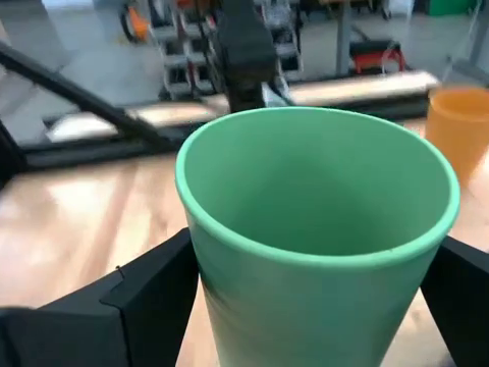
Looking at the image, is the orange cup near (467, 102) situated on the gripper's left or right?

Right!

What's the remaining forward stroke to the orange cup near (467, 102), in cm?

29.5 centimeters in the pointing direction.

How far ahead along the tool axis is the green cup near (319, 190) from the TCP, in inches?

The green cup near (319, 190) is 1.1 inches ahead.

